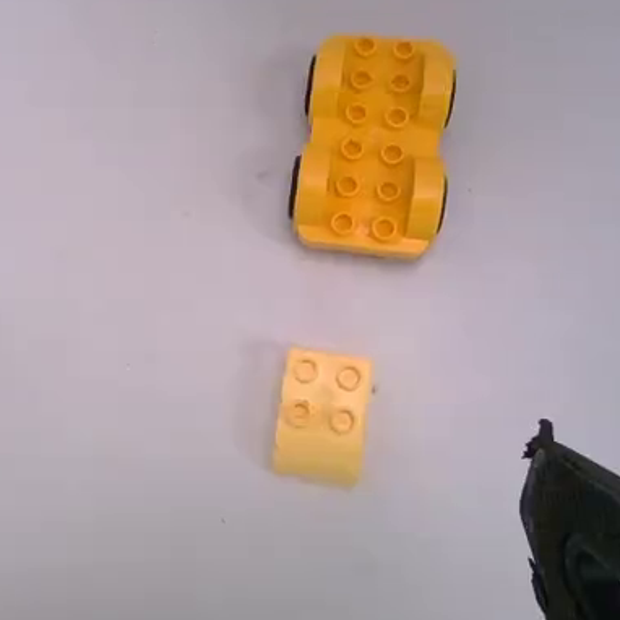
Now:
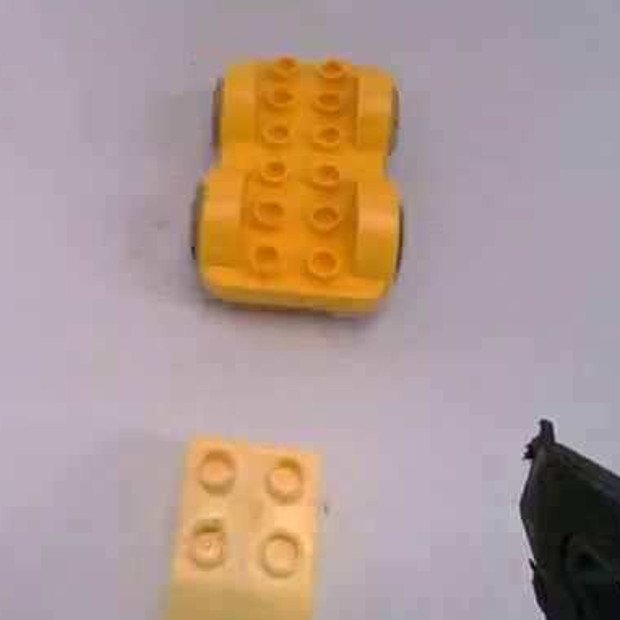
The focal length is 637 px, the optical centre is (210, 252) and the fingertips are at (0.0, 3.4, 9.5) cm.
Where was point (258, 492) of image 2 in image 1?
[331, 384]
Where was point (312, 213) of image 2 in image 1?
[379, 187]
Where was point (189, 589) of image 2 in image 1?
[286, 439]
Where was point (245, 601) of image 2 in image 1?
[320, 447]
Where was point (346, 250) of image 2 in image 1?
[401, 218]
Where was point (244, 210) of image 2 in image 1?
[329, 182]
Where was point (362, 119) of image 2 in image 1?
[425, 102]
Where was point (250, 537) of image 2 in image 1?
[325, 411]
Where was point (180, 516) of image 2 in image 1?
[281, 396]
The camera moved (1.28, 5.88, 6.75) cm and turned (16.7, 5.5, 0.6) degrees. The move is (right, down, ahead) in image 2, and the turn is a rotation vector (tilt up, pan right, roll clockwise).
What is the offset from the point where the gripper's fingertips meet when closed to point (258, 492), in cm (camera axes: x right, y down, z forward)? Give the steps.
Match in image 1: (331, 384)
Lens distortion: small
Corrected for the turn = (331, 384) rotated by (-16.7, -5.5, -0.6) degrees = (281, 592)
Disparity in y = 592 − 492 = 100 px
Pixels from centre = 592 − 252 = 340 px
Depth = (focal length × move down − pixels from centre × move ahead) / disparity = (637 × 5.88 − 340 × 6.75) / 100 = (3745.56 − 2295) / 100 = 1450.56 / 100 = 14.5 cm
Right of the camera = (x − centre x) × depth / focal length = (258 − 210) × 14.5 / 637 = 1.1 cm
Down from the camera = (y − centre y) × depth / focal length = (492 − 252) × 14.5 / 637 = 5.5 cm
Offset = (right, down, depth) − fingertips = (1.1, 5.5, 14.5) − (0.0, 3.4, 9.5) = (1.1, 2.1, 5.0) cm
If I closed now, would that point be between the fingertips? no
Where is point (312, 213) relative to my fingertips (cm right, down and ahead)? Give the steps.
Match in image 1: (379, 187)
Lens distortion: small
Corrected for the turn = (379, 187) rotated by (-16.7, -5.5, -0.6) degrees = (317, 372)
Disparity in y = 372 − 213 = 159 px
Pixels from centre = 372 − 252 = 120 px
Depth = (focal length × move down − pixels from centre × move ahead) / disparity = (637 × 5.88 − 120 × 6.75) / 159 = (3745.56 − 810) / 159 = 2935.56 / 159 = 18.5 cm
Right of the camera = (x − centre x) × depth / focal length = (312 − 210) × 18.5 / 637 = 3.0 cm
Down from the camera = (y − centre y) × depth / focal length = (213 − 252) × 18.5 / 637 = -1.1 cm
Offset = (right, down, depth) − fingertips = (3.0, -1.1, 18.5) − (0.0, 3.4, 9.5) = (3.0, -4.5, 9.0) cm
If I closed now, would that point be between the fingertips? no
